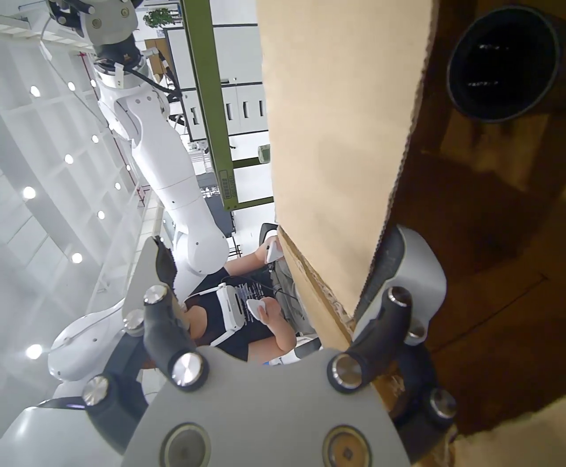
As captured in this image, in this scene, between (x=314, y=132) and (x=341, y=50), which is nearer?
(x=341, y=50)

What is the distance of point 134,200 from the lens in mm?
6510

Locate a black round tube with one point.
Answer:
(505, 61)

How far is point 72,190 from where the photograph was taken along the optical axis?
15.130 ft

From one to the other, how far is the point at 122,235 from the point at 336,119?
7097 millimetres

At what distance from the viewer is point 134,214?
6263mm

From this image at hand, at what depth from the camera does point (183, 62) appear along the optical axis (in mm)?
1305

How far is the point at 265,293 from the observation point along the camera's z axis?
0.850m

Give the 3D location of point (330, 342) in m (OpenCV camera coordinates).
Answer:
(0.043, 0.090, 0.159)

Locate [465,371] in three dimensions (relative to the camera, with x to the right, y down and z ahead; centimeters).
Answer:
(9.9, 7.5, 9.8)

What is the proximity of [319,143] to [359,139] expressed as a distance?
28 mm

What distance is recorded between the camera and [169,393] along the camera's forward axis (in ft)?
0.167

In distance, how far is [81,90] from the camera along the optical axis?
5.169 meters

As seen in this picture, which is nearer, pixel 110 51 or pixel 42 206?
pixel 110 51

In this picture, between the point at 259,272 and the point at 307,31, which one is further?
the point at 259,272

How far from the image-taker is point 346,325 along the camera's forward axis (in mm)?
126

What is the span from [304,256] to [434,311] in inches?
4.07

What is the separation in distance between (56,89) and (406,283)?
7.474 metres
